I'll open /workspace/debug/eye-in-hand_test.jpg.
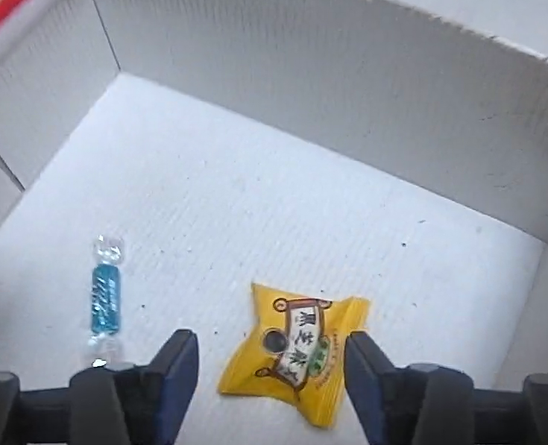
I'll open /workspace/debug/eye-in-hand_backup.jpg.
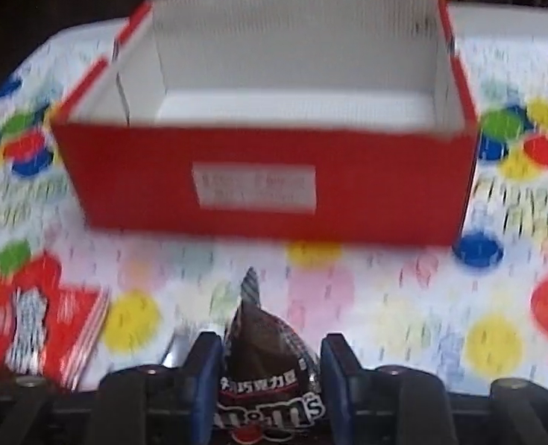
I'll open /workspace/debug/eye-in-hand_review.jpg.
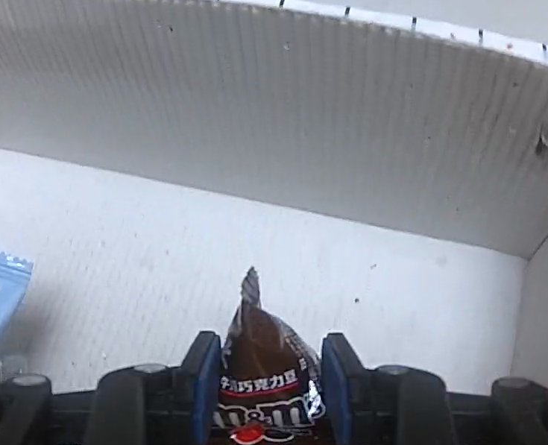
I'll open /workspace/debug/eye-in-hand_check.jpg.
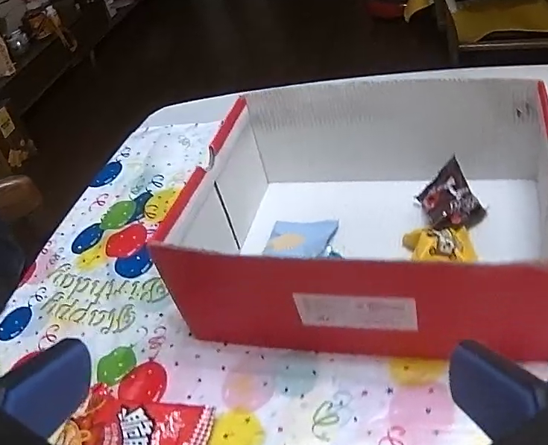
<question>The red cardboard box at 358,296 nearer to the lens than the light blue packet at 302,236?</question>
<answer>Yes</answer>
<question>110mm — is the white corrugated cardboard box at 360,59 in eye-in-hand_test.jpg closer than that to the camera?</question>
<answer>No</answer>
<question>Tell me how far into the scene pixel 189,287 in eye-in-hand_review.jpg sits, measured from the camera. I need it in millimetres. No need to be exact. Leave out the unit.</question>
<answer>230</answer>
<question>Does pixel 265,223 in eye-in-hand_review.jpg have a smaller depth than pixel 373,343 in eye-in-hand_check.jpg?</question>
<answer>Yes</answer>
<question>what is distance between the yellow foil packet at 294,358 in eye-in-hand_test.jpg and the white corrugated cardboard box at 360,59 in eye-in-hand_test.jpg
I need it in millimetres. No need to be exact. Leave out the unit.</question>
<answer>131</answer>
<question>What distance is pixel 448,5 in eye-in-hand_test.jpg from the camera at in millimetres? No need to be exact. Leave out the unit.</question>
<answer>351</answer>
